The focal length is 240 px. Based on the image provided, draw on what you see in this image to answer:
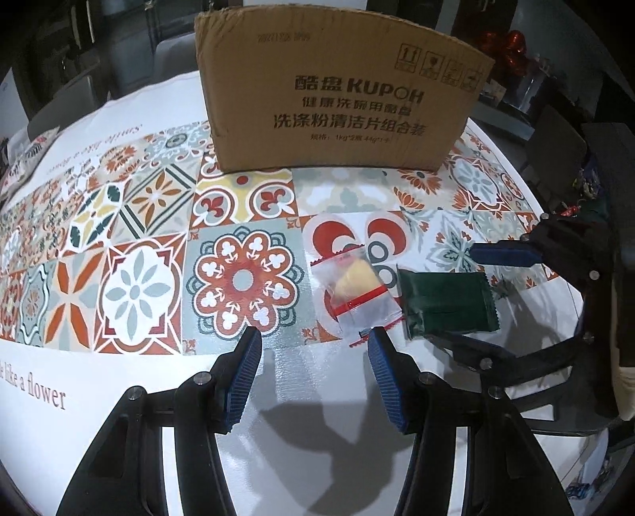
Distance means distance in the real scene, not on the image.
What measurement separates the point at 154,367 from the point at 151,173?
0.205 metres

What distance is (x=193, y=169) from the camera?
21.5 cm

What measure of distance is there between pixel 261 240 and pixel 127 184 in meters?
0.188

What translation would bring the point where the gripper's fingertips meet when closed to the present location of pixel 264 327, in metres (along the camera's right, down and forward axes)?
(-0.032, 0.002, 0.022)

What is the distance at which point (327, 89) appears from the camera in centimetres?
14.4

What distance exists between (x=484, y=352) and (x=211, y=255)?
0.192m

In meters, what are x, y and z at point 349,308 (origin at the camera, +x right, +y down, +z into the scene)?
(0.022, 0.025, 0.156)

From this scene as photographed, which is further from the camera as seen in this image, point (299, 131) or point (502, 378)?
point (299, 131)

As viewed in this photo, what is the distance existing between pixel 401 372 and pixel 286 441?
0.300 ft

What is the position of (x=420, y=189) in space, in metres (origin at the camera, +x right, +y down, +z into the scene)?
(0.109, -0.082, 0.224)

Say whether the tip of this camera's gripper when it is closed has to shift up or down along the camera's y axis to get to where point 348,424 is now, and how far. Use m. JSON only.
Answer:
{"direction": "down", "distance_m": 0.061}

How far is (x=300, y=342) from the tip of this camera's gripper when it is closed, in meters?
0.024

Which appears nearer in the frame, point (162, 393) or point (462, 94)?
point (162, 393)

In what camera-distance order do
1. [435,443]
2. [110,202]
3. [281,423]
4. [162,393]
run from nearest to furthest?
[435,443] < [162,393] < [281,423] < [110,202]

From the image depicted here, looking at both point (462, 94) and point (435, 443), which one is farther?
point (462, 94)

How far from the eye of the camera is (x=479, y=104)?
4.860ft

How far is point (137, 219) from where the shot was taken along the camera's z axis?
0.601 feet

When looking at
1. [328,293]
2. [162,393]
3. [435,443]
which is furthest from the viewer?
[328,293]

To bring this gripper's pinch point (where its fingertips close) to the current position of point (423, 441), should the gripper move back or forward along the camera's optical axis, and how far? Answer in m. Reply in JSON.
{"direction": "back", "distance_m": 0.080}

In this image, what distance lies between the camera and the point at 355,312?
15.5cm

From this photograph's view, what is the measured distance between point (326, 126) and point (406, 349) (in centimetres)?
18.2

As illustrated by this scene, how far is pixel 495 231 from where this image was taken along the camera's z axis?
0.694 ft

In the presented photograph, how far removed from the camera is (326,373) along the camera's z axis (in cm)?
14.3

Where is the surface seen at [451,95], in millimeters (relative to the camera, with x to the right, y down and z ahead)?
(116, -149, 144)

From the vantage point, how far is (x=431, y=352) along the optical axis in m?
0.152

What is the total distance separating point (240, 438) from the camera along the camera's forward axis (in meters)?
0.119

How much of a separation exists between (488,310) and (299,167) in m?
0.213
